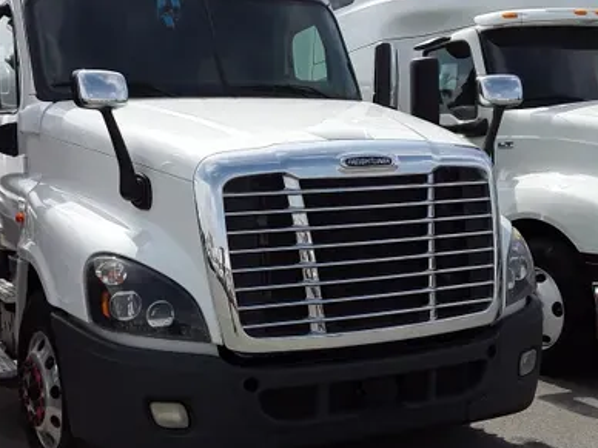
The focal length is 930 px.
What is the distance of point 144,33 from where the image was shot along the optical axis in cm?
501

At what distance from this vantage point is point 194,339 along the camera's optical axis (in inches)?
143

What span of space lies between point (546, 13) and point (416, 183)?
145 inches

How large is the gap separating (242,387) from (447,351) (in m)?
0.94

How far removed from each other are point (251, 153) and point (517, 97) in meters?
2.05

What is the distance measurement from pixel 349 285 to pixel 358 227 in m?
0.25

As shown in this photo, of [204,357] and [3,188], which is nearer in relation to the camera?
[204,357]

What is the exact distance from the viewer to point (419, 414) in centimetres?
393

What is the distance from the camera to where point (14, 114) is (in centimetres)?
522

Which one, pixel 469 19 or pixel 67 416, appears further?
pixel 469 19

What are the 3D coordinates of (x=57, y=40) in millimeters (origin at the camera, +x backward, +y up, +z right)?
(-4924, 985, -1294)

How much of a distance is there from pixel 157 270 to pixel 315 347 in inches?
27.8

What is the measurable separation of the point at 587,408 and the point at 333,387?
262cm

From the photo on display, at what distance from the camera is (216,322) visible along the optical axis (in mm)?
3647

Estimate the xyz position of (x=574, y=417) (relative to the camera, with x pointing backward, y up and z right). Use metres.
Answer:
(-5.56, -1.14, 1.61)

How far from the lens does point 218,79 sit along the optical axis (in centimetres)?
502

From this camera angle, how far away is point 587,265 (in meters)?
6.04

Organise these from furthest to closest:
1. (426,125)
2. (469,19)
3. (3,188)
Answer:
1. (469,19)
2. (3,188)
3. (426,125)

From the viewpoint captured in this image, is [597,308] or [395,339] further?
[597,308]

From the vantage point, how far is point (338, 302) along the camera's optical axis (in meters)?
3.82

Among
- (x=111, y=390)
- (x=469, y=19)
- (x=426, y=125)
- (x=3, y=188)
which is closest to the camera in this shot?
(x=111, y=390)

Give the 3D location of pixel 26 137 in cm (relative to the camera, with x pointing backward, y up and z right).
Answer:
(-501, 47, -149)

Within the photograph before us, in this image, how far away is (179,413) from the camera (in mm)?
3590
